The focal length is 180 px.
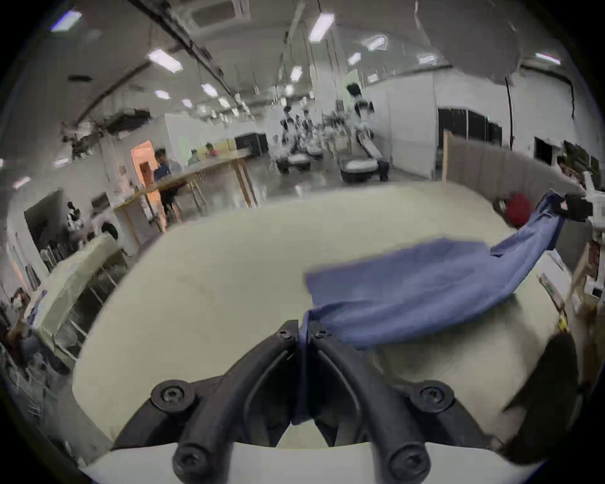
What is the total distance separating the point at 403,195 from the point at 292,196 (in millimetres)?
1812

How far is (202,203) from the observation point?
2.908 metres

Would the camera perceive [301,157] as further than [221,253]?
Yes

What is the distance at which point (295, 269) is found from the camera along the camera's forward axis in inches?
19.58

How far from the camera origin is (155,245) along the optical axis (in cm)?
81.9

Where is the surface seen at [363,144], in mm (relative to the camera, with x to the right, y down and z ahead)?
(862, -1377, 2220)

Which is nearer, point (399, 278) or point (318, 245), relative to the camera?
point (399, 278)

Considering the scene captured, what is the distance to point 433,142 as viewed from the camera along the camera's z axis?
1930 millimetres

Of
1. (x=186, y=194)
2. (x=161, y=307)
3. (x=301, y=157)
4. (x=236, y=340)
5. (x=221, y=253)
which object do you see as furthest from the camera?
(x=301, y=157)

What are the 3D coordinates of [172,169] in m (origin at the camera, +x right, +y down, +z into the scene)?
(-1.928, -1.078, 2.098)

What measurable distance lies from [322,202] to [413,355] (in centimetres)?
77.0

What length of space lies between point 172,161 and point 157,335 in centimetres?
283.7

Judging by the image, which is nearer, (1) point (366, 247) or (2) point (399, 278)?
(2) point (399, 278)

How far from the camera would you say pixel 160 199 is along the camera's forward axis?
2125mm

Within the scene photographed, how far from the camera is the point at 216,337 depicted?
33.4 cm

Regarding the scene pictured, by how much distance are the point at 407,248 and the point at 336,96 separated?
594.5cm

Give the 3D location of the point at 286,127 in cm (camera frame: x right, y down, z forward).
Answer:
(-30.8, -224.9, 309.9)

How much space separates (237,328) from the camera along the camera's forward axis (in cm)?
35.1

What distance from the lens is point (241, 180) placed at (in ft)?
5.483

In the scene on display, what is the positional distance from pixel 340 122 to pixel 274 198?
54.90 inches

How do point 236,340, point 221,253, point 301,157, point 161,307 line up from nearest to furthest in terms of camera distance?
point 236,340, point 161,307, point 221,253, point 301,157

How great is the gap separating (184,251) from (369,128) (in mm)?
2536

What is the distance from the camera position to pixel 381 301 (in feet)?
1.088
